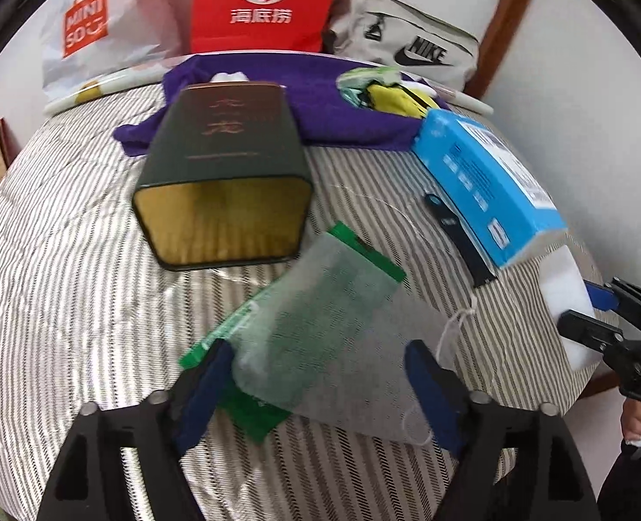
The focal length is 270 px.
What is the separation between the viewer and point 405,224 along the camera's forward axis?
0.19 meters

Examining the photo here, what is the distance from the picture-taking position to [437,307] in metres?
0.16

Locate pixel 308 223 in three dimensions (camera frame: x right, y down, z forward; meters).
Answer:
(-0.008, -0.024, 0.173)

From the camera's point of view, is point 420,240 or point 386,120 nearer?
point 420,240

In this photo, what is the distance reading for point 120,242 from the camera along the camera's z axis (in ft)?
0.45

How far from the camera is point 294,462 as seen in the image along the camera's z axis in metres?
0.10

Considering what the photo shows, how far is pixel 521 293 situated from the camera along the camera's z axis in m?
0.18

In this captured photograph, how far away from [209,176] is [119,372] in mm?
106

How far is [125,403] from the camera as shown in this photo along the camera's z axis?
0.09 metres

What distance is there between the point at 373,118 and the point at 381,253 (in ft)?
0.43

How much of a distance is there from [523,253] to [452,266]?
6.6 centimetres

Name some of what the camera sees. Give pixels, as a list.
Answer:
- striped bedspread (84, 275)
- translucent mesh pouch (323, 318)

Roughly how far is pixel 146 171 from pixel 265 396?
0.11m

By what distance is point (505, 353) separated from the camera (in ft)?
0.49

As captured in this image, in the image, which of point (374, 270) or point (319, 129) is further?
point (319, 129)

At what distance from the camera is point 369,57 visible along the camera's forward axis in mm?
370

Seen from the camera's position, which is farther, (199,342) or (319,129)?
(319,129)

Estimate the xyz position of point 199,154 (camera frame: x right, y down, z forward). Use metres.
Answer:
(-0.051, -0.045, 0.098)
